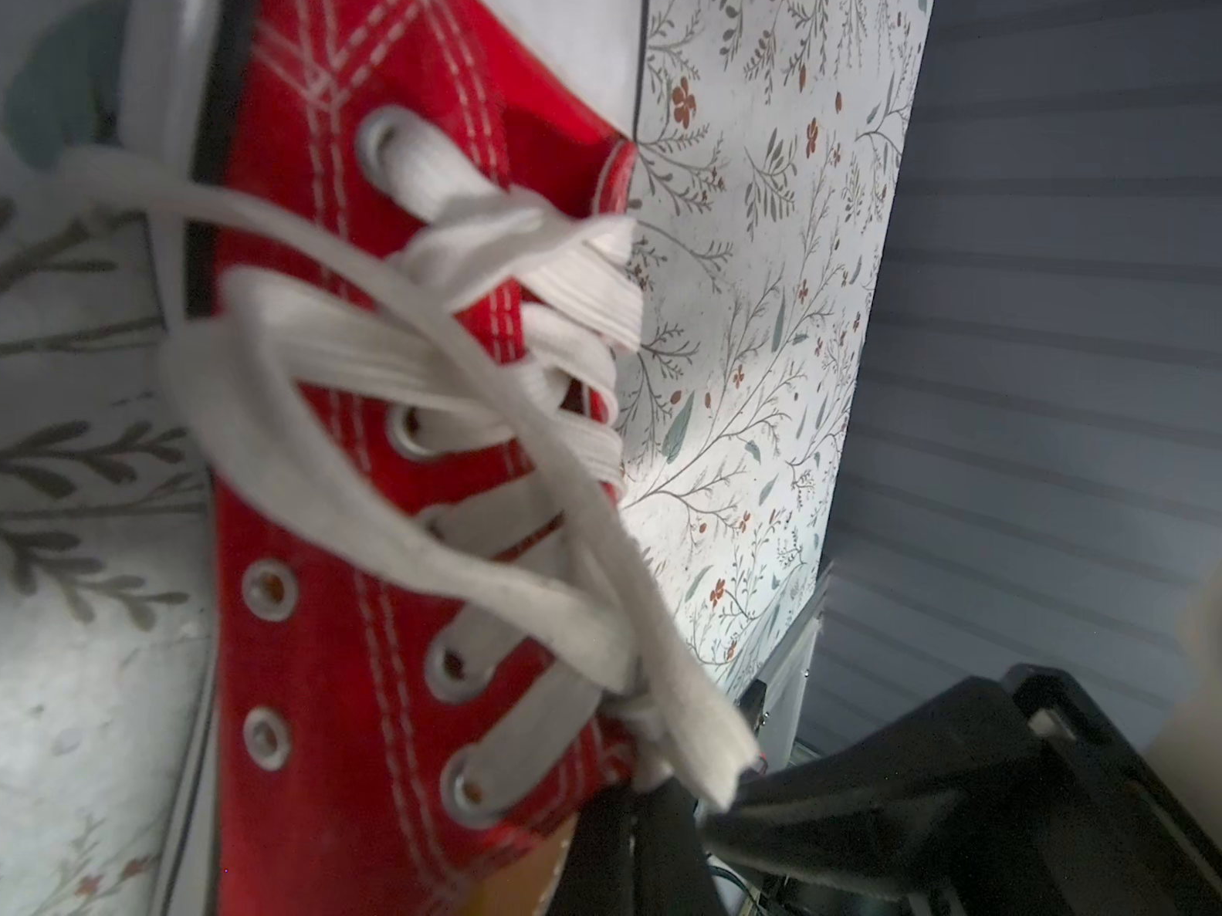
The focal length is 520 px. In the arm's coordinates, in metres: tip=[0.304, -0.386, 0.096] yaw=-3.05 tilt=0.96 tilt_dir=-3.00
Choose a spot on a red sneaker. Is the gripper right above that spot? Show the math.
Red sneaker: pixel (391, 390)
Where the gripper would land: (389, 589)
Error right in the image ≈ -0.017 m
Error up in the image ≈ 0.065 m
Image right, in the arm's axes = (cos(yaw), sin(yaw)) = (cos(-3.05), sin(-3.05)) = (-0.996, -0.091)
Image up, in the arm's axes = (-sin(yaw), cos(yaw)) = (0.091, -0.996)
Move = error right × image right + error up × image up = -0.017 × (-0.996, -0.091) + 0.065 × (0.091, -0.996) = (0.023, -0.063) m
Target = tip + move = (0.304, -0.386) + (0.023, -0.063) = (0.327, -0.449) m
Length of the move = √(0.023² + (-0.063)²) = 0.067 m
Lined up (within 0.02 m)? 0.067 ≥ 0.02, so no
